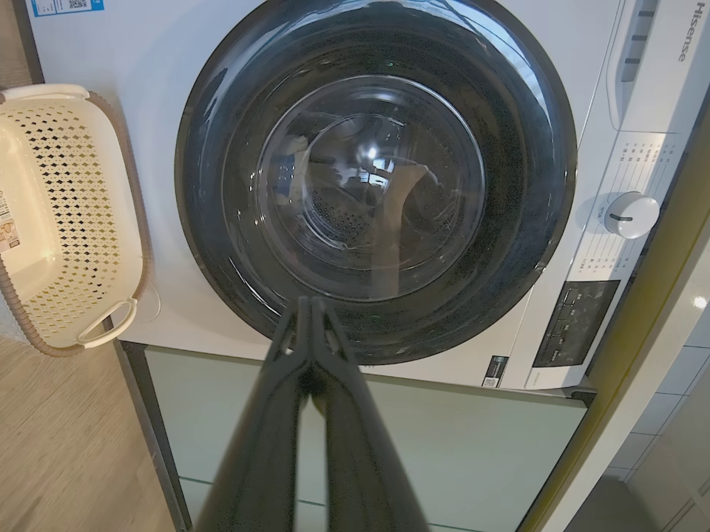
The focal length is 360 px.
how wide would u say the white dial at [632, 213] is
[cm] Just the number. 5.6
